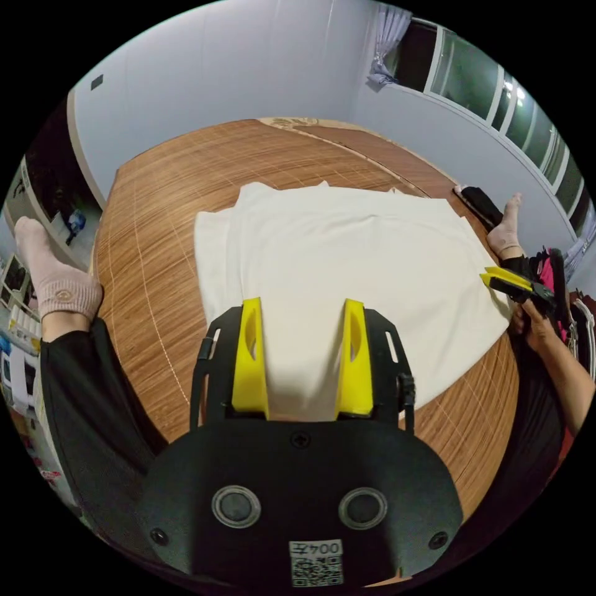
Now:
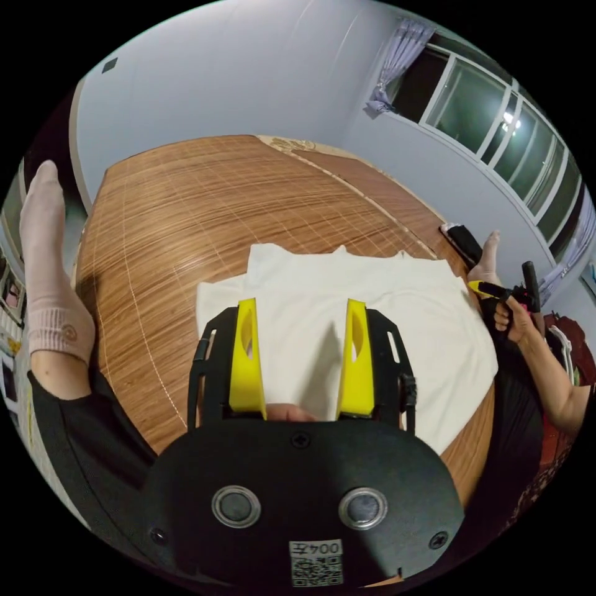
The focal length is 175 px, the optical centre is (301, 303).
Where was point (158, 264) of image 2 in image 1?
[161, 226]
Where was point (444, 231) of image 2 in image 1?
[458, 192]
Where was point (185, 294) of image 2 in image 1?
[180, 243]
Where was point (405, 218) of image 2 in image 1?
[412, 177]
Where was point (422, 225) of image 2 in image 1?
[432, 184]
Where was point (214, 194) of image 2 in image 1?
[213, 169]
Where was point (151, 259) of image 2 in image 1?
[156, 224]
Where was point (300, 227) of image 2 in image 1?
[289, 183]
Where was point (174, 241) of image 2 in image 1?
[176, 208]
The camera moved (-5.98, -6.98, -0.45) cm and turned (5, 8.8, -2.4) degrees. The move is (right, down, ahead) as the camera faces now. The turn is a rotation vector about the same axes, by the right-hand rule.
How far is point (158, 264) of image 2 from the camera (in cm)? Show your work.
Match in image 1: (161, 226)
Lens distortion: too large to triangulate
Depth ≈ 21.1 cm
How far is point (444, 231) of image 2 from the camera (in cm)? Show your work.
Match in image 1: (458, 192)
Lens distortion: too large to triangulate
Depth ≈ 65.6 cm
